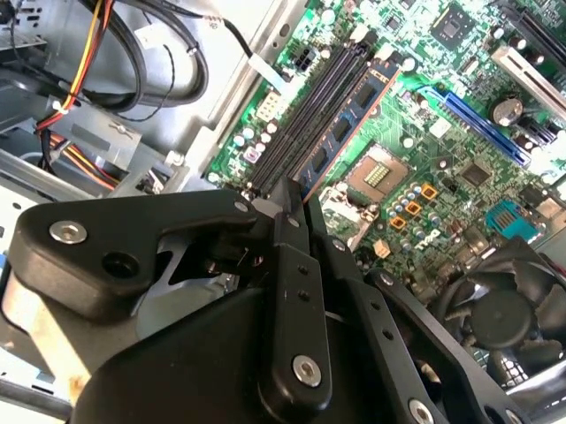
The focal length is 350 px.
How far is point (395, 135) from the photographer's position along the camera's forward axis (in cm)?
27.1

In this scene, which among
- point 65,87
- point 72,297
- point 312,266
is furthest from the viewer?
point 65,87

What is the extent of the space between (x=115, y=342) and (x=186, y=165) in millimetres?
240

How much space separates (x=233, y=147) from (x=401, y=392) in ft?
0.782

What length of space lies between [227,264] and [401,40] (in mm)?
207

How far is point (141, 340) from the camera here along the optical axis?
6.3 centimetres

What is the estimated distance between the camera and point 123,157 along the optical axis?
24.2 cm

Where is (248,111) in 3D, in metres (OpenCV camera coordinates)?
(-0.025, -0.076, 0.265)

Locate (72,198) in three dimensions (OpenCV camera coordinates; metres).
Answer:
(-0.123, -0.008, 0.203)

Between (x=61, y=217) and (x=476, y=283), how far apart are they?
0.921 feet

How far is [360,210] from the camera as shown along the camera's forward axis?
0.302 meters

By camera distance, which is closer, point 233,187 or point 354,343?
point 354,343

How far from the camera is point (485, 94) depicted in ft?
0.828

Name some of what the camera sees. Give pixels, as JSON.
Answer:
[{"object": "thin green ram stick", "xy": [347, 124]}]

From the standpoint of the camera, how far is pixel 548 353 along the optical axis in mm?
200

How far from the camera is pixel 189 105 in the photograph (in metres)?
0.278

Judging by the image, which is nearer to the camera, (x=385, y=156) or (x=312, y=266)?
(x=312, y=266)

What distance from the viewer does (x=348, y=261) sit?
0.389 feet
